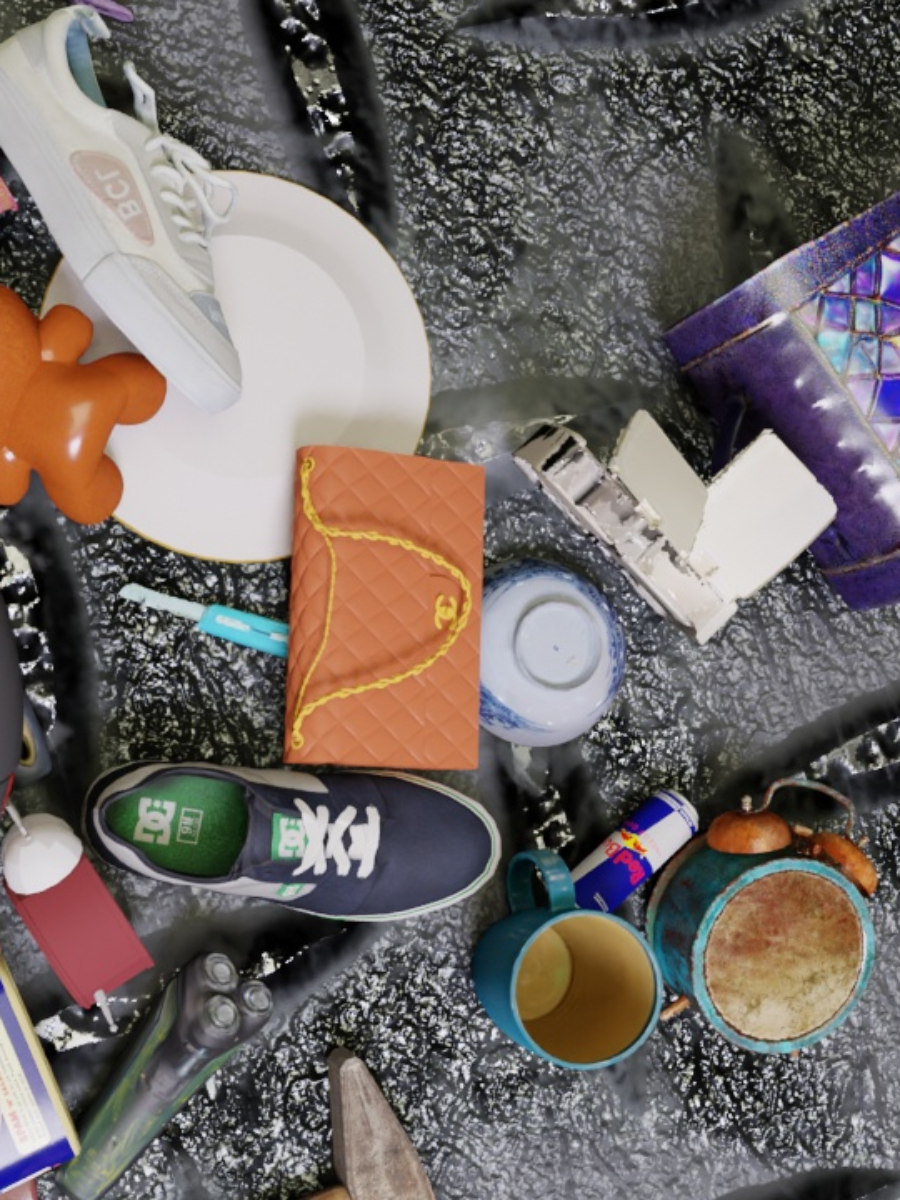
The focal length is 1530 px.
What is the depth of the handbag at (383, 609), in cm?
84.6
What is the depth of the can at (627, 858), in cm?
89.7
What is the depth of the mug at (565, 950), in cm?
84.4
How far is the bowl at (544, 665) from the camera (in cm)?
89.0
